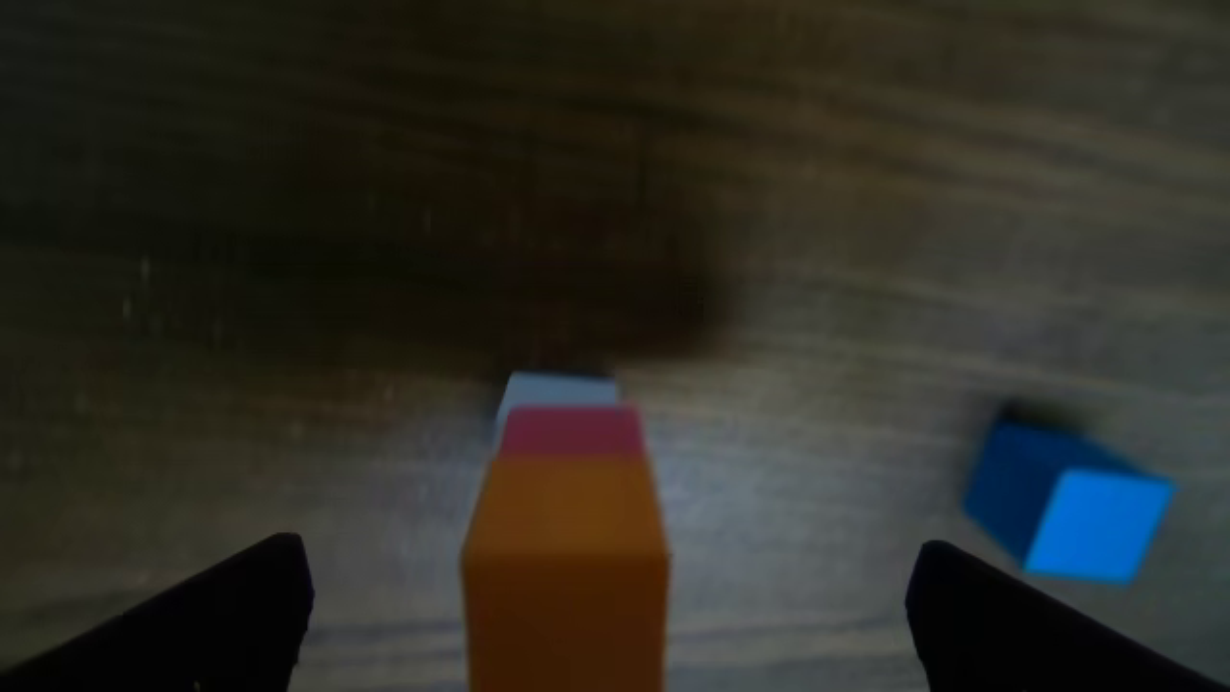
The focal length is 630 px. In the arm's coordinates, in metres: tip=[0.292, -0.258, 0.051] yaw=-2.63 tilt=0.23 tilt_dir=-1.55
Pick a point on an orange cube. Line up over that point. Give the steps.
Orange cube: at (565, 575)
Spot straight below the gripper: (602, 578)
Offset right in the picture ≈ -0.006 m
Offset up in the picture ≈ 0.012 m
Picture right, in the arm's axes = (cos(yaw), sin(yaw)) = (cos(-2.63), sin(-2.63)) = (-0.872, -0.490)
Picture up, in the arm's axes = (-sin(yaw), cos(yaw)) = (0.490, -0.872)
Move = offset right × picture right + offset up × picture up = -0.006 × (-0.872, -0.490) + 0.012 × (0.490, -0.872) = (0.011, -0.008) m
New position = tip + move = (0.292, -0.258) + (0.011, -0.008) = (0.303, -0.266) m
Distance to move = √(0.011² + (-0.008)²) = 0.014 m
Lined up before the move (within 0.02 m)? 0.014 < 0.02, so yes
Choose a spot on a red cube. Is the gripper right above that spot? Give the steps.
Red cube: at (571, 433)
Spot straight below the gripper: (602, 578)
Offset right in the picture ≈ -0.004 m
Offset up in the picture ≈ 0.017 m
Picture right, in the arm's axes = (cos(yaw), sin(yaw)) = (cos(-2.63), sin(-2.63)) = (-0.872, -0.490)
Picture up, in the arm's axes = (-sin(yaw), cos(yaw)) = (0.490, -0.872)
Move = offset right × picture right + offset up × picture up = -0.004 × (-0.872, -0.490) + 0.017 × (0.490, -0.872) = (0.012, -0.013) m
New position = tip + move = (0.292, -0.258) + (0.012, -0.013) = (0.304, -0.271) m
Distance to move = √(0.012² + (-0.013)²) = 0.018 m
Lined up (within 0.02 m)? 0.018 < 0.02, so yes
